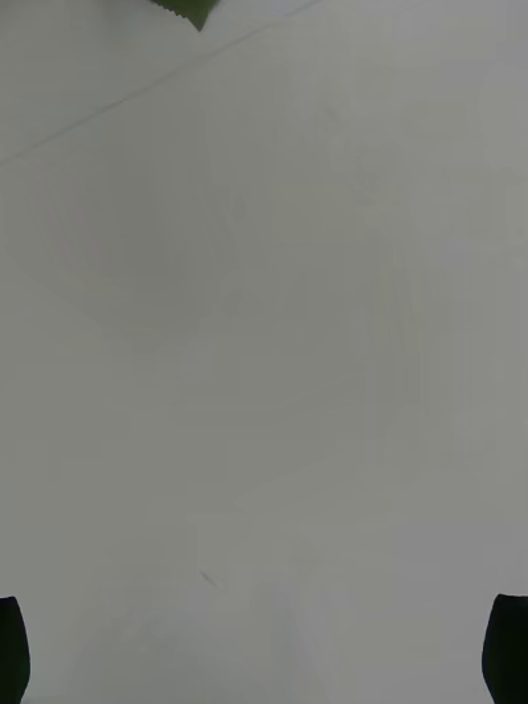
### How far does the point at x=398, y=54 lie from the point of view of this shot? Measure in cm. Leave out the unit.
27.5

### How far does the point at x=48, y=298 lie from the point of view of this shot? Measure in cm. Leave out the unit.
30.4

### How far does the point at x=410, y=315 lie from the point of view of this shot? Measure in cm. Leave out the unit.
27.7

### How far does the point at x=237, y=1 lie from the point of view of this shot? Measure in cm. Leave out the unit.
28.6

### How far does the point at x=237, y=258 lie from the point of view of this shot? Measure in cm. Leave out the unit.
28.9

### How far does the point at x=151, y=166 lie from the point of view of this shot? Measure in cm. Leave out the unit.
29.4

